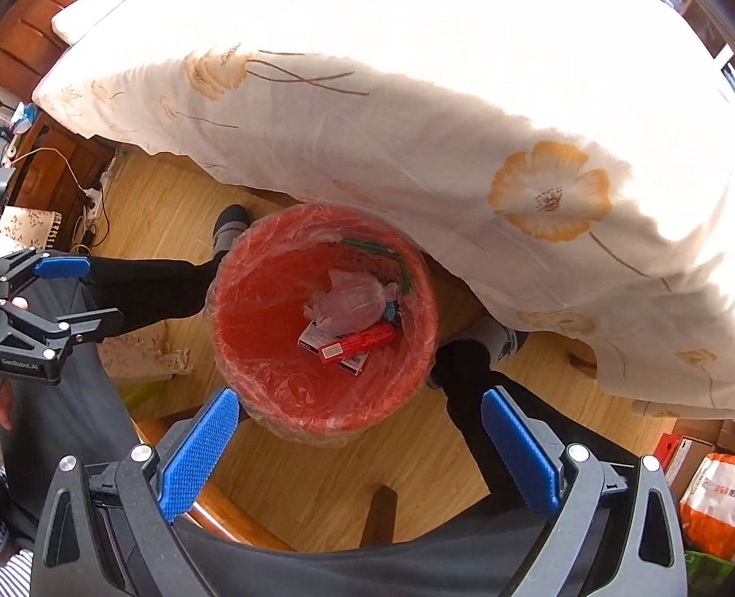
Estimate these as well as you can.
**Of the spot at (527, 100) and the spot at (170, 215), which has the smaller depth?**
the spot at (527, 100)

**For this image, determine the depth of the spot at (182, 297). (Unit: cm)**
47.2 cm

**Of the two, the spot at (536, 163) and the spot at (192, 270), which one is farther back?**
the spot at (192, 270)

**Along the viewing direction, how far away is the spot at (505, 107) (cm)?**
11.5 cm

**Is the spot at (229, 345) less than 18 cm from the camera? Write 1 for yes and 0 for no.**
0

